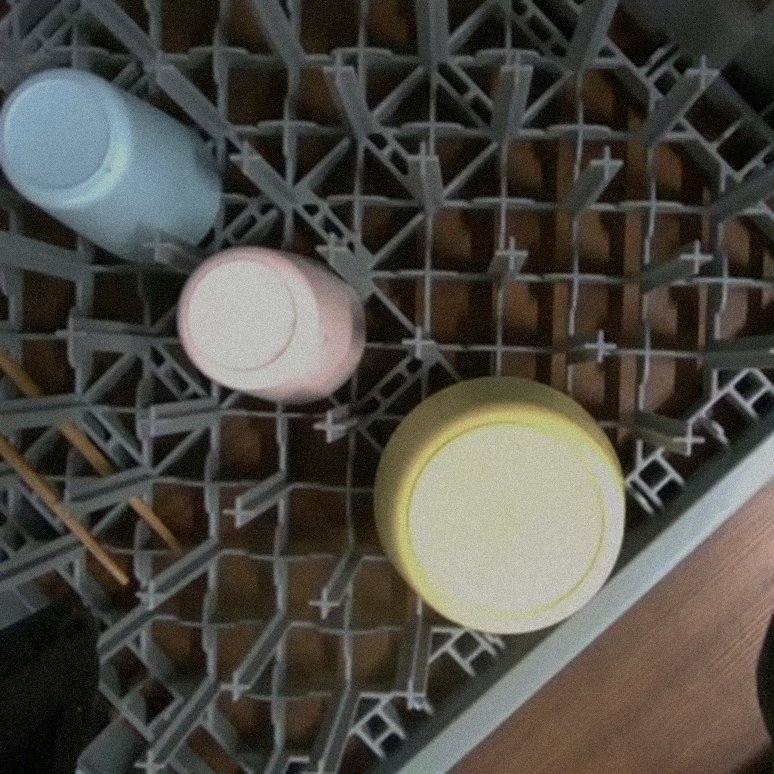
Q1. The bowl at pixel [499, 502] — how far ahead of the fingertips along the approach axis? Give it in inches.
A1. 6.8 inches

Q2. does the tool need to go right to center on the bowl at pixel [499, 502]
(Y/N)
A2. Y

